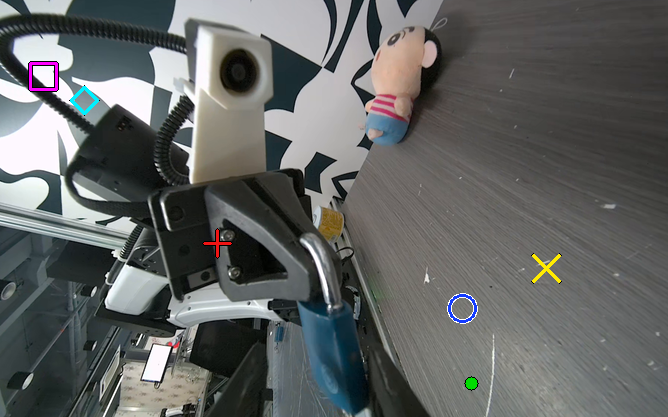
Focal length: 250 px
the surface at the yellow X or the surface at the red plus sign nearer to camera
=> surface at the red plus sign
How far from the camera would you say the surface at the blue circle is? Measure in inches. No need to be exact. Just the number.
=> 11
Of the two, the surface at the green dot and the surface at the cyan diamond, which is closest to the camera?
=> surface at the green dot
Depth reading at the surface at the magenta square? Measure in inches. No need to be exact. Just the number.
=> 17
